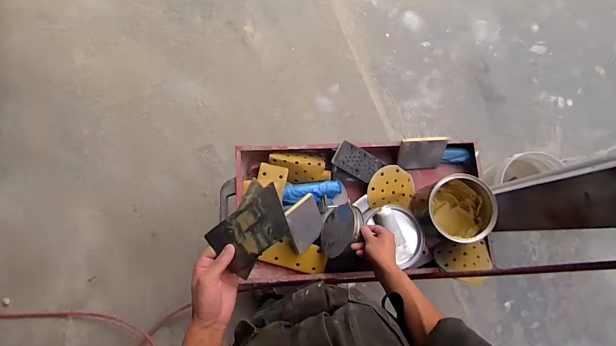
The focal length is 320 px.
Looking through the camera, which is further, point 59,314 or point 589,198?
point 59,314

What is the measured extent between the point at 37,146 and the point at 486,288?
7.209 feet

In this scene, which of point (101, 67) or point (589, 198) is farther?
point (101, 67)

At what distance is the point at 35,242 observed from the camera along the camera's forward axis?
1.464 metres

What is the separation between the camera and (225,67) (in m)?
1.605

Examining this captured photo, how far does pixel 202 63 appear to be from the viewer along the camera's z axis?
1.598 metres

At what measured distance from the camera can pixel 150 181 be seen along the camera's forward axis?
1487 millimetres

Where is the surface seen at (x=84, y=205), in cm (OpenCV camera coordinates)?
(-103.6, 15.2, 149.4)

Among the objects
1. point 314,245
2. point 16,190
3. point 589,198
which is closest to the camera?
point 589,198

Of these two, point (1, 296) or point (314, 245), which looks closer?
point (314, 245)

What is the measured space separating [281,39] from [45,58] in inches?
47.49

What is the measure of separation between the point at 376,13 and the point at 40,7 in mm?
1729

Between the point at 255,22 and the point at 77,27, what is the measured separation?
0.930m

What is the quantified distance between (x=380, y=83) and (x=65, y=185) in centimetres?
160.3

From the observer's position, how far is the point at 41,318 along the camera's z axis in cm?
136.3

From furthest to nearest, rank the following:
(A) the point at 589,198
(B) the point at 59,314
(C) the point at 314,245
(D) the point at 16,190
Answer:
(D) the point at 16,190 > (B) the point at 59,314 > (C) the point at 314,245 > (A) the point at 589,198

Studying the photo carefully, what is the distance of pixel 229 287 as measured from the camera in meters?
0.497

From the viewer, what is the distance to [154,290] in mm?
1444

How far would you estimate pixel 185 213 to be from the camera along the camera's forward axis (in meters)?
1.575

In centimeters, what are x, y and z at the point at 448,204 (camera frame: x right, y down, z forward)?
(36.1, 8.0, 82.8)

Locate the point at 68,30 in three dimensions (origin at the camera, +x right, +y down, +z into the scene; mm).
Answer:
(-1245, -739, 1677)

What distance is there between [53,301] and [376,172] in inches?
58.01

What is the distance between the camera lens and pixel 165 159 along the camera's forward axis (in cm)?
152.2
